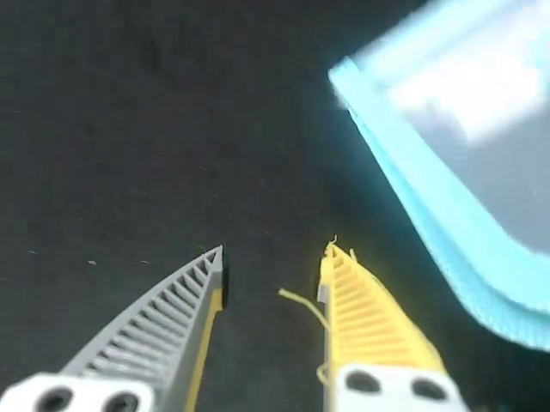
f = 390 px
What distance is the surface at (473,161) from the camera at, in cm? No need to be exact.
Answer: 16 centimeters, roughly.
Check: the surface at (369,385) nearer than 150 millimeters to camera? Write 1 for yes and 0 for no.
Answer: 1
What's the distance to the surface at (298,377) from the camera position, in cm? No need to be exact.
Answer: 18 centimeters from the camera.
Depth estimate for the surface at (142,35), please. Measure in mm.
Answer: 224 millimeters from the camera.
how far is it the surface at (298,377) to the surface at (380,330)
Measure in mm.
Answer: Best guess: 105 millimeters.
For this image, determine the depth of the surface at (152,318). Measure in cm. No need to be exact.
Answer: Roughly 10 centimeters.
